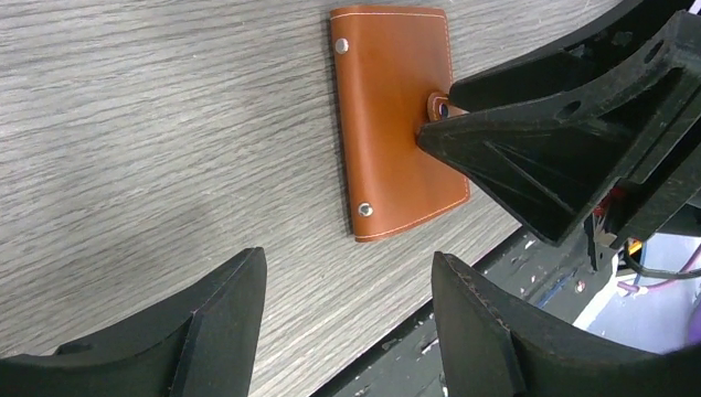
The camera sees point x=118, y=304 at a depth of 161 mm.
The camera sees point x=134, y=204 at a depth of 162 mm.
The camera sees point x=670, y=201 at a depth of 164 mm.
The camera sees point x=469, y=245 at a depth of 298 mm.
The camera sees point x=2, y=340 at a depth of 140 mm.
The camera sees point x=341, y=178 at a depth of 223 mm.
